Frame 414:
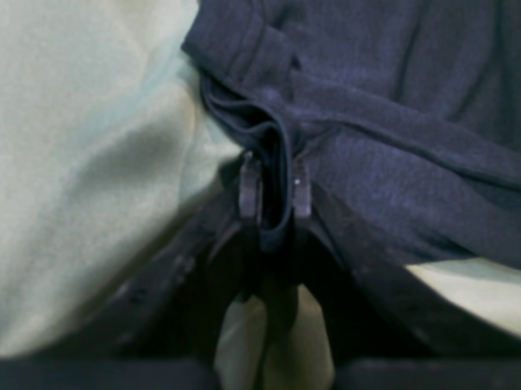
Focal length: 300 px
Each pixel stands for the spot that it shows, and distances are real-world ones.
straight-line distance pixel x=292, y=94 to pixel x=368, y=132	4 cm
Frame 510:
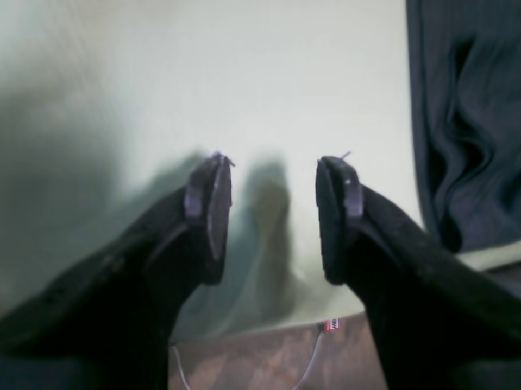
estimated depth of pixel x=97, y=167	13 cm
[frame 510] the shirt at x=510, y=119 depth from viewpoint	17 cm
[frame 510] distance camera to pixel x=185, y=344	15 cm
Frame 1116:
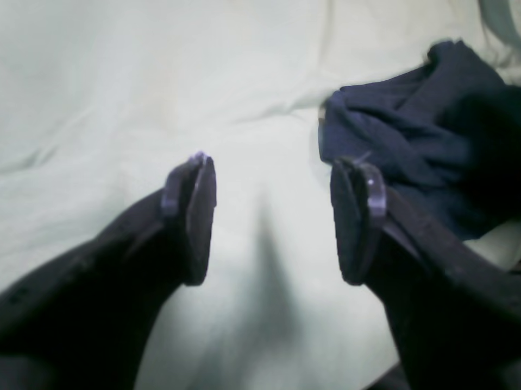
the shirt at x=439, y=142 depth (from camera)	24 cm
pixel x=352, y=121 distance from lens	23 cm
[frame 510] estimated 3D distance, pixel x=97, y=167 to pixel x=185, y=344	9 cm
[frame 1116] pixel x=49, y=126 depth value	20 cm
